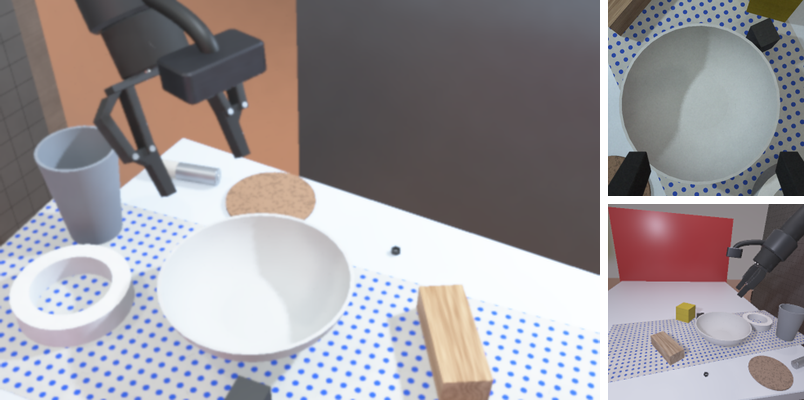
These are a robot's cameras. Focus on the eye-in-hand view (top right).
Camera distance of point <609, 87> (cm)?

25.5

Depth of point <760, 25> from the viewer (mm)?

213

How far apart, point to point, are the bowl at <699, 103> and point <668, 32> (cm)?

9.5

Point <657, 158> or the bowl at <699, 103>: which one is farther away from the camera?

bowl at <699, 103>

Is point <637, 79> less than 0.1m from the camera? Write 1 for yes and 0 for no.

0

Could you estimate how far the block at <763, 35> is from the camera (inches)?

8.4

